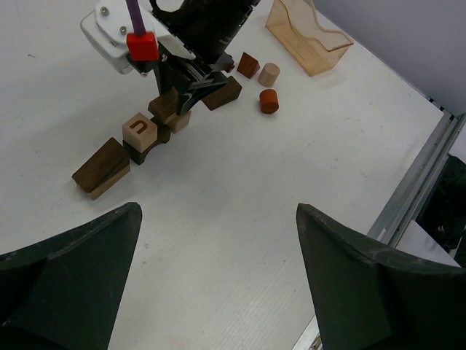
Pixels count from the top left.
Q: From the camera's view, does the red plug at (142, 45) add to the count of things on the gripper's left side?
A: yes
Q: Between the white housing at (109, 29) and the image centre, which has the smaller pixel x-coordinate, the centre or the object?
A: the object
